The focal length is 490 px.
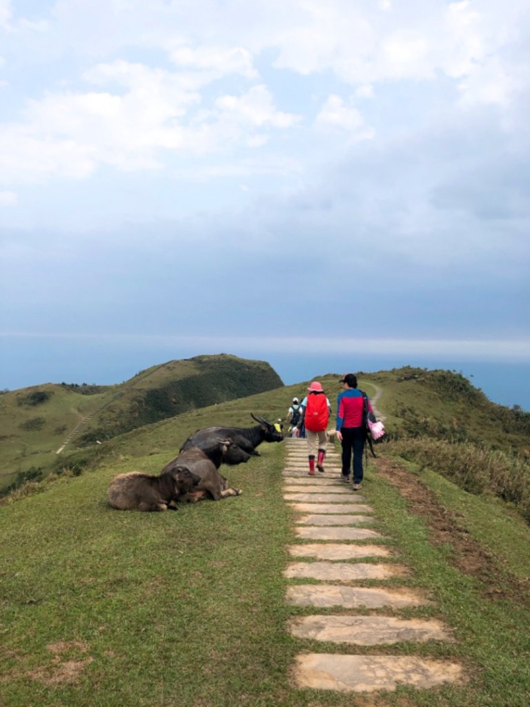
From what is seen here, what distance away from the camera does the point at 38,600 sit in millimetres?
5688

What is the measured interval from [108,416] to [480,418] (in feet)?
175

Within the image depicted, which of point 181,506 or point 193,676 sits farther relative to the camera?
point 181,506

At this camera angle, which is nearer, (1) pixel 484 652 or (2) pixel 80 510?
(1) pixel 484 652

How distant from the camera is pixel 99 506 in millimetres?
9492

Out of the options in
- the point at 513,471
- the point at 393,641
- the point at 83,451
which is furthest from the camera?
the point at 83,451

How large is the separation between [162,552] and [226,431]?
7.77 metres

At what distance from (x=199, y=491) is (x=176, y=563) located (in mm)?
3292

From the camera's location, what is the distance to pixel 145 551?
23.1 ft

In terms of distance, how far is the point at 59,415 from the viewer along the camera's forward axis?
76.8 metres

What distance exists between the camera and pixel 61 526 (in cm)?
830

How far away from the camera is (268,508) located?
9461 millimetres

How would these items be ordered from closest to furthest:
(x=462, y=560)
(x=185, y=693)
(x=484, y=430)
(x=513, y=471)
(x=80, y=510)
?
(x=185, y=693) < (x=462, y=560) < (x=80, y=510) < (x=513, y=471) < (x=484, y=430)

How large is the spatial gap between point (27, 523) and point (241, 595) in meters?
4.83

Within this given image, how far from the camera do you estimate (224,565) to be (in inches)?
265

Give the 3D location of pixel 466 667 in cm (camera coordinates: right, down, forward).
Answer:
(190, 296, 462)

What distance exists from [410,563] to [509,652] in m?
2.11

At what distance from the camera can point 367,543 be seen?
304 inches

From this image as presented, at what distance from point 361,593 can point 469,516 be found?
4.78 meters

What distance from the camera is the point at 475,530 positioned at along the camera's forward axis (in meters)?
8.90

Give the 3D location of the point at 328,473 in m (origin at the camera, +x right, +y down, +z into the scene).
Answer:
(1.69, 3.16, 12.95)

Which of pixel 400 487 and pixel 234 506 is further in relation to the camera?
pixel 400 487

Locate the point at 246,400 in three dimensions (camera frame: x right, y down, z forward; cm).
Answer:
(-190, 490, 5084)
